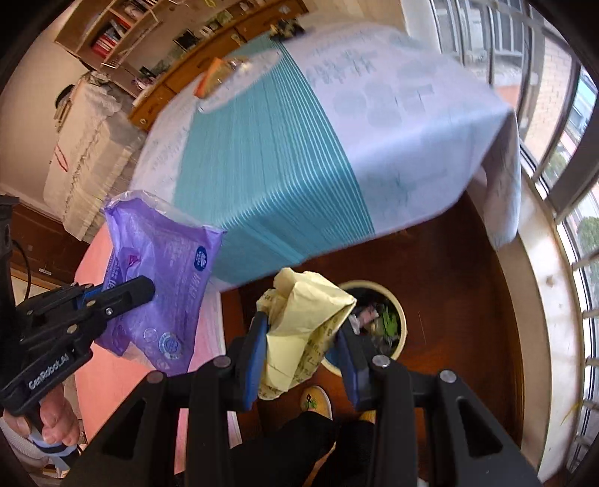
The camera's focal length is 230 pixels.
The z-distance from the camera to the spot at pixel (420, 308) is 67.6 cm.
The camera's distance to the spot at pixel (132, 146) comes out to 105.0 cm.
From where the picture was taken, the spot at pixel (270, 426) is about 77.1 cm away.
The spot at pixel (251, 264) lies at a distance from the spot at pixel (420, 308) of about 62.0 cm.
The spot at pixel (253, 90) and the spot at pixel (344, 92) sit about 17.2 cm from each other.
The range from the camera to the spot at pixel (251, 264) is 29.7 cm.
